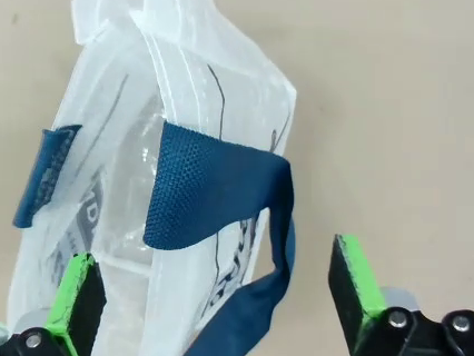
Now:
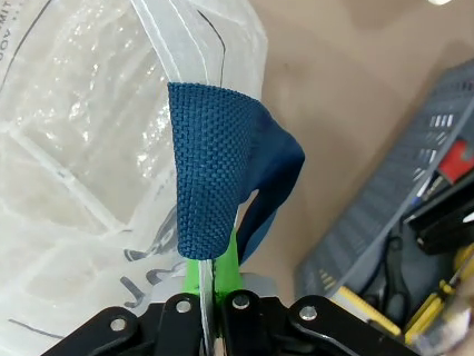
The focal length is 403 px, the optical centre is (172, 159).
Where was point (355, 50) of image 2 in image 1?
[380, 71]
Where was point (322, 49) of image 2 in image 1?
[350, 81]
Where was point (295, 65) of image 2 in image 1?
[331, 105]
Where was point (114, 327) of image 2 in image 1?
on the gripper
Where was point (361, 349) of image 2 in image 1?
on the gripper
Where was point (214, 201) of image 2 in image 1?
on the gripper
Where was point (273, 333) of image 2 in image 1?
on the gripper
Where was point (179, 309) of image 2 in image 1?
on the gripper
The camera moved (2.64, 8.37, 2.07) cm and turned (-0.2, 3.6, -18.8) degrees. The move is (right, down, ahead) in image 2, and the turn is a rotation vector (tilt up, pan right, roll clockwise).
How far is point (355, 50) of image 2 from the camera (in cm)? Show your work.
Same point in image 1: (380, 71)
Lens distortion: too large to triangulate
Depth by eye ≈ 35.1 cm
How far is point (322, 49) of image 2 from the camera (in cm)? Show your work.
Same point in image 1: (350, 81)
Lens distortion: too large to triangulate
Depth by eye ≈ 35.7 cm
